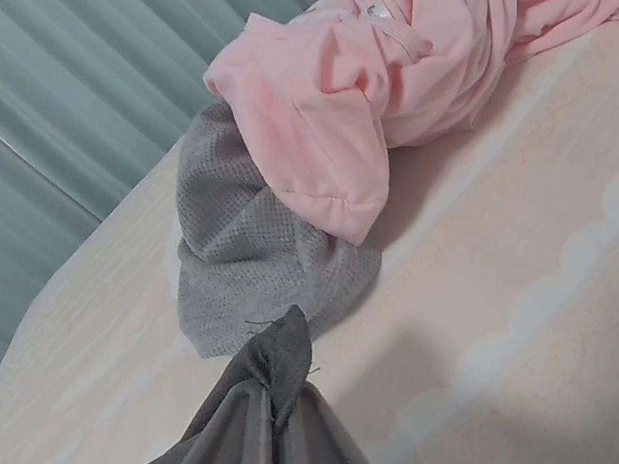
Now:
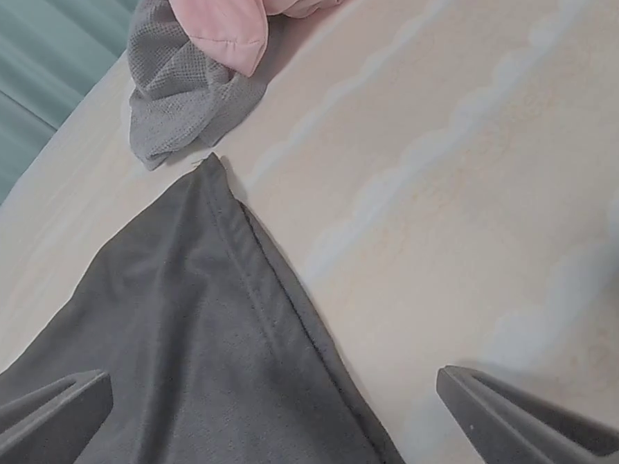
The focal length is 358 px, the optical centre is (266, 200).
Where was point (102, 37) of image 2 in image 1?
[148, 130]
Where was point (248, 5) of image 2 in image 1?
[367, 144]
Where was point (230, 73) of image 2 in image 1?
[332, 243]
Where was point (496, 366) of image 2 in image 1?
out of view
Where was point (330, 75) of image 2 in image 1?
[505, 265]
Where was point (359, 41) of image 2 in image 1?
[540, 204]
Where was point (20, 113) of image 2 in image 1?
[62, 203]
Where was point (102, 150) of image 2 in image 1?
[142, 282]
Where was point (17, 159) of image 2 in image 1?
[57, 249]
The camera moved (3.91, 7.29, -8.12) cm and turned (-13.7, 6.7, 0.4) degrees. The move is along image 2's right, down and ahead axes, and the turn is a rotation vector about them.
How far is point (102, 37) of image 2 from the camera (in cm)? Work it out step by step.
Same point in image 1: (148, 130)
Lens distortion: too large to triangulate
Depth ≈ 127.2 cm
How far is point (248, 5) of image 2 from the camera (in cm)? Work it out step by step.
Same point in image 1: (367, 144)
Lens distortion: too large to triangulate
Depth ≈ 22.8 cm
